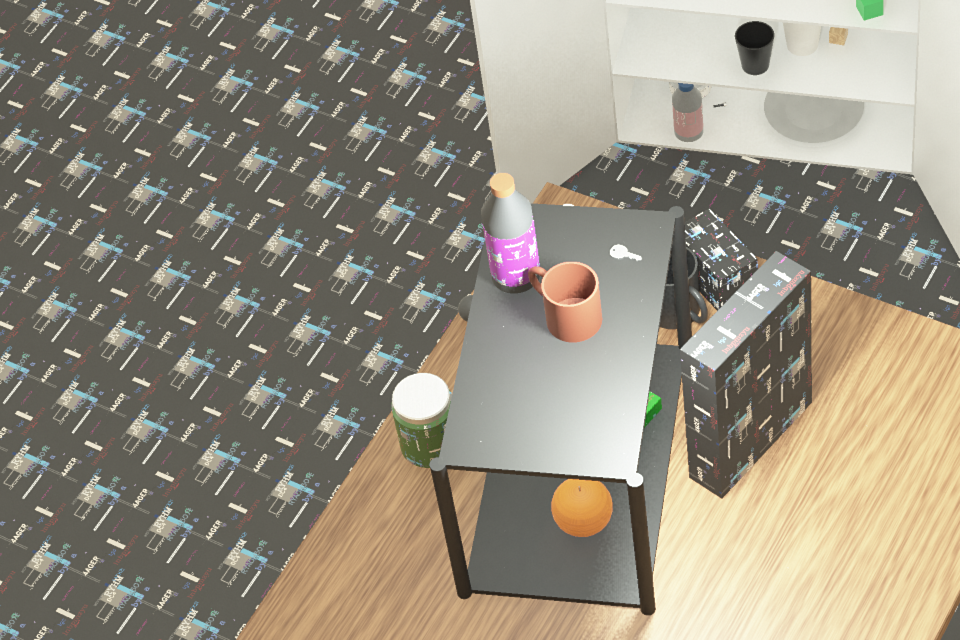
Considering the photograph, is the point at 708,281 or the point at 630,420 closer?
the point at 630,420

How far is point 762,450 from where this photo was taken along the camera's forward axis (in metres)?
3.522

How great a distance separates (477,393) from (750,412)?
396 millimetres

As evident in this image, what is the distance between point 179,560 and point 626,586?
1.434 metres

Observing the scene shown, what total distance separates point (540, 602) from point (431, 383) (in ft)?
1.105

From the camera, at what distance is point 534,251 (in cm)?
332.0

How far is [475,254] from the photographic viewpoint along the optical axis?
16.420 ft

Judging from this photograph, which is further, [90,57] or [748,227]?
[90,57]

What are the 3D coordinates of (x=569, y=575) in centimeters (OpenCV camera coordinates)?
(11.9, 34.1, 343.7)

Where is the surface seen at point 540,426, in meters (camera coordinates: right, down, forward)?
(0.076, 0.133, 3.225)

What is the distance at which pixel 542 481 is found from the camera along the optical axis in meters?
3.533

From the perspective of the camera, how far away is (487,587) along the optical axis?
135.40 inches

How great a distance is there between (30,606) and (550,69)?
54.18 inches

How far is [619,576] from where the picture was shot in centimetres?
342.8

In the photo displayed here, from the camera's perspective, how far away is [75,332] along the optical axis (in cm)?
499.2

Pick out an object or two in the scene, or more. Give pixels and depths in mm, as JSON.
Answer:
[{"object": "box", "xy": [748, 374], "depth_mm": 3353}, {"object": "jar", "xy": [421, 416], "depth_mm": 3486}]

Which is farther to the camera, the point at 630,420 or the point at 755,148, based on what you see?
the point at 755,148

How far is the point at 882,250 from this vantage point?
4906 millimetres
